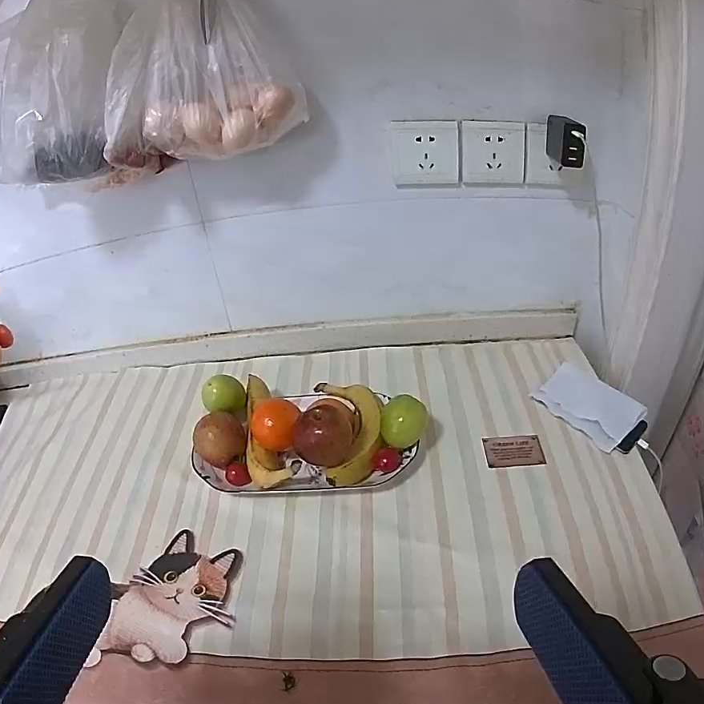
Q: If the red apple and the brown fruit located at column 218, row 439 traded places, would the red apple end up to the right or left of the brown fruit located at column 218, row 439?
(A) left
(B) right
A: (A) left
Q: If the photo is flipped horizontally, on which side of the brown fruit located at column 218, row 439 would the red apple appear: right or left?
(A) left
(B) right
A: (A) left
